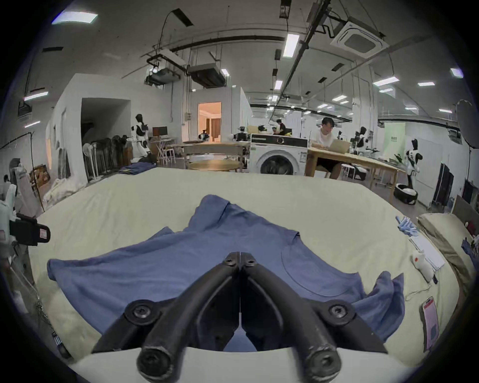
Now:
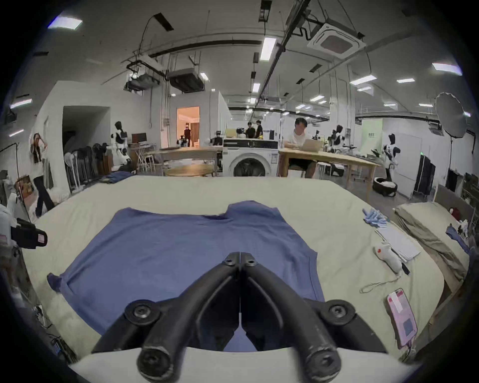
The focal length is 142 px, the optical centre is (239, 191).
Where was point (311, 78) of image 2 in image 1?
[333, 77]
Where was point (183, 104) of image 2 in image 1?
[205, 99]
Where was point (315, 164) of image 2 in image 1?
[340, 166]
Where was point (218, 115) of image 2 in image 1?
[240, 111]
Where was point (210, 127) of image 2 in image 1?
[231, 123]
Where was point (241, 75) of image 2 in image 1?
[262, 72]
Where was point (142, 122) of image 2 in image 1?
[163, 115]
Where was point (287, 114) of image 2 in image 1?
[309, 113]
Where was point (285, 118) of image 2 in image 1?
[307, 117]
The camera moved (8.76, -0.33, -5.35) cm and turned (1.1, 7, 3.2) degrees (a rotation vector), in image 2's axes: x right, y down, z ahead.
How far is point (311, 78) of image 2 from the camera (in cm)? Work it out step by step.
In image 1: (333, 77)
Lens distortion: too large to triangulate
Depth: about 607.9 cm
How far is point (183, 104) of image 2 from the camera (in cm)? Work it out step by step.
In image 1: (205, 99)
Lens distortion: too large to triangulate
Depth: about 530.4 cm
